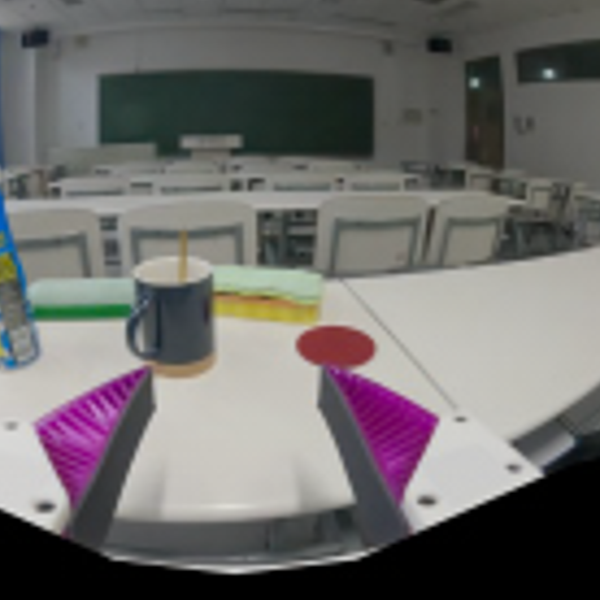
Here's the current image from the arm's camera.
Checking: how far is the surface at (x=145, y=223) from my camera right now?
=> 107.8 centimetres
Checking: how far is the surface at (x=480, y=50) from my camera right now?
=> 511.9 centimetres
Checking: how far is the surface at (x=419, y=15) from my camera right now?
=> 456.8 centimetres
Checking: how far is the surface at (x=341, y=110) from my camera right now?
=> 618.1 centimetres
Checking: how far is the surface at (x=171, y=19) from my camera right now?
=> 456.9 centimetres
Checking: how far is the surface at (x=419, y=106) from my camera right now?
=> 658.2 centimetres
